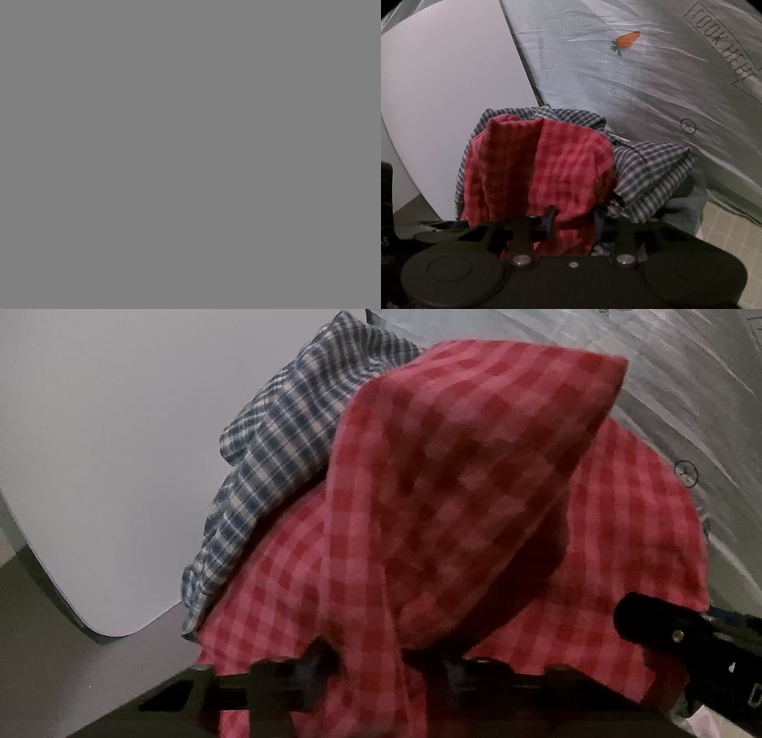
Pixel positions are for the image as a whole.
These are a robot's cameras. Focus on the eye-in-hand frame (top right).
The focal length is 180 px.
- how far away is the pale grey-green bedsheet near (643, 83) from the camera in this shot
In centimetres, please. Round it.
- About 27 cm.
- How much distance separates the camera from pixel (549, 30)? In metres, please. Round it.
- The depth is 0.33 m.
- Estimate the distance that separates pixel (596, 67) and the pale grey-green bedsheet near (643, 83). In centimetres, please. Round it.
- Roughly 11 cm in a straight line.
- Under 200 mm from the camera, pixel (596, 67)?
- no
